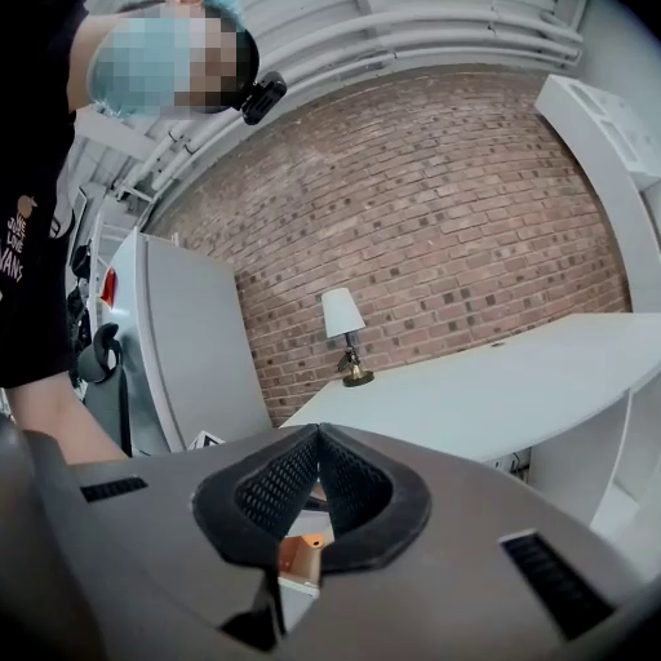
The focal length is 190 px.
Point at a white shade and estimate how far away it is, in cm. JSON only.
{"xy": [344, 318], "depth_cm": 73.9}
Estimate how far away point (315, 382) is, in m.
0.98
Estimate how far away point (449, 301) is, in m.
0.73
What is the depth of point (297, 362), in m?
1.01
